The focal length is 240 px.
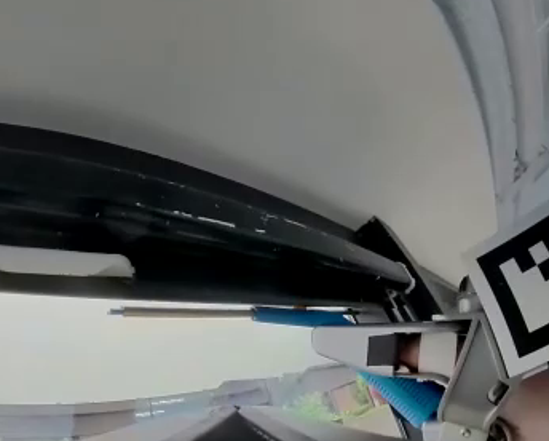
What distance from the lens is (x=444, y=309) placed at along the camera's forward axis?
1.101 feet

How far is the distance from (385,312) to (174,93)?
14.40 inches

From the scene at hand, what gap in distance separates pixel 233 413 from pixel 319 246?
141 mm

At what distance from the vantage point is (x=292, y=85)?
22.9 centimetres

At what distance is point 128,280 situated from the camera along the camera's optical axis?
110 millimetres

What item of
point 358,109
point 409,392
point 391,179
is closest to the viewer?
point 409,392

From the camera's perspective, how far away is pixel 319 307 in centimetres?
20.5

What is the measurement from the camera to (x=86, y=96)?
15.8cm

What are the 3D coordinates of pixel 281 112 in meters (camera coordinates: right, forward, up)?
(0.009, 0.244, 0.107)

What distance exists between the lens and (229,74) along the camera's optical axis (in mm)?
201

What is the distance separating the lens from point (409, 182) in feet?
1.306

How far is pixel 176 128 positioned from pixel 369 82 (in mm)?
201

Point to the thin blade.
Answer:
[181, 312]

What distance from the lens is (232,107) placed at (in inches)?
8.72

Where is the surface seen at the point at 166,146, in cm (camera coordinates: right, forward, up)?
(-9.7, 21.7, 7.4)

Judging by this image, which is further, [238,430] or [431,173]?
[431,173]

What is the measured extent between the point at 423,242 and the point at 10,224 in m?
0.723

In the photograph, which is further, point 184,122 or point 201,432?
point 184,122
